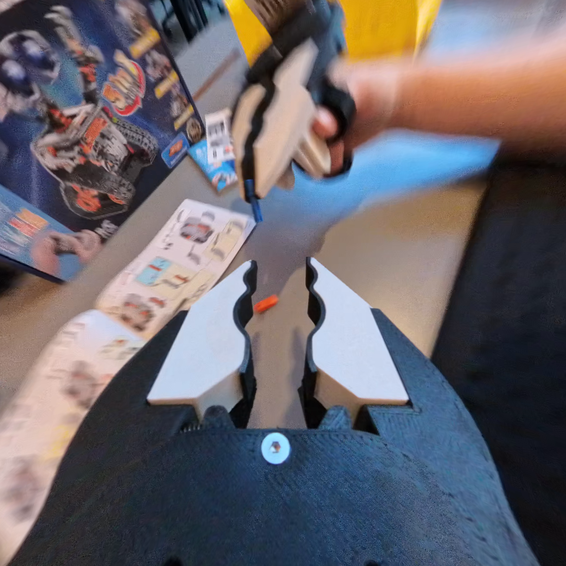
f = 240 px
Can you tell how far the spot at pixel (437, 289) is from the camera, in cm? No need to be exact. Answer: ~22 centimeters
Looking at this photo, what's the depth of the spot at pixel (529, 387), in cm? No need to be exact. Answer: ~16 centimeters
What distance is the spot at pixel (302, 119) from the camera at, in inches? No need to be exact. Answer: ~5 inches
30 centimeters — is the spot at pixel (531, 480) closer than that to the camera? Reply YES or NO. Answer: YES
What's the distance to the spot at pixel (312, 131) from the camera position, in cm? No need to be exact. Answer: ~16 centimeters
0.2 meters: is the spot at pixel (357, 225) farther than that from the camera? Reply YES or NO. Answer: YES
